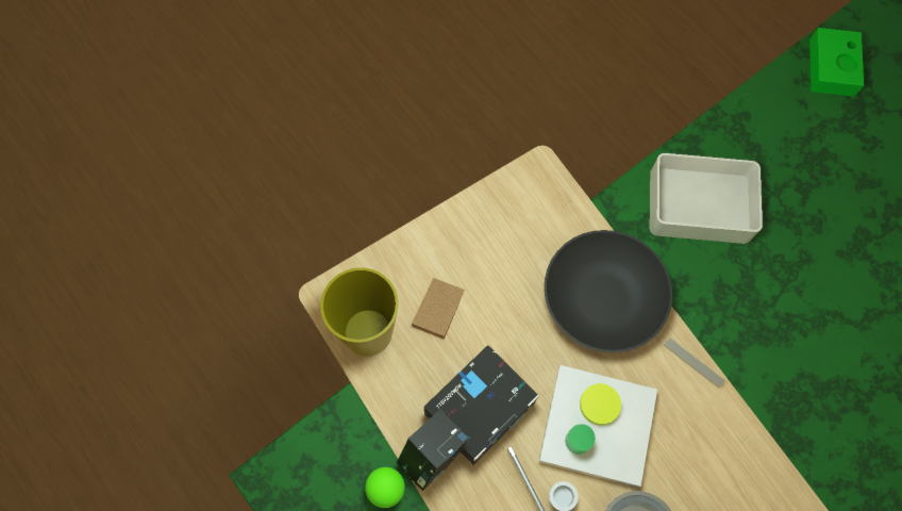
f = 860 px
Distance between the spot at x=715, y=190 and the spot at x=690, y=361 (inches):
8.9 inches
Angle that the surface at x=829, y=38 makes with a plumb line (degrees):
90 deg
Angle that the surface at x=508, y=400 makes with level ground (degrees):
0 deg
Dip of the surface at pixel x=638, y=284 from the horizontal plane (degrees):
32 deg
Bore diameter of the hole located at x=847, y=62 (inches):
1.1 inches
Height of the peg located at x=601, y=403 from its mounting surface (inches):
0.4 inches
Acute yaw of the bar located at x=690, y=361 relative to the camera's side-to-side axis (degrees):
40 deg
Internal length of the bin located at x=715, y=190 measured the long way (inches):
4.7 inches
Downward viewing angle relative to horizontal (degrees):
70 deg
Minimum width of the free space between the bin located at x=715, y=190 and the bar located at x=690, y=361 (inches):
5.1 inches
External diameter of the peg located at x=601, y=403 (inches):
1.8 inches
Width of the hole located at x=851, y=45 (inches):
0.5 inches
